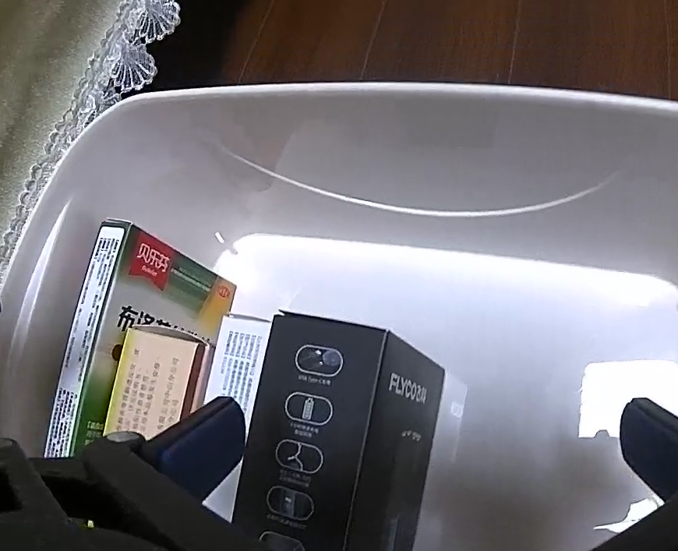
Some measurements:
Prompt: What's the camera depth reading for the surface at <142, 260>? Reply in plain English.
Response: About 0.241 metres.

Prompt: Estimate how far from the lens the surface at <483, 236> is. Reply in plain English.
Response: About 0.252 metres from the camera.

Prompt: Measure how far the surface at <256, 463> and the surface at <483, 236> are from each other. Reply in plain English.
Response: Around 0.138 metres.

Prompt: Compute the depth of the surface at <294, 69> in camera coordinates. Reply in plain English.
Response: Estimated at 0.578 metres.

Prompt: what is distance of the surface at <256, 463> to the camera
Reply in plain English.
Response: Around 0.189 metres.

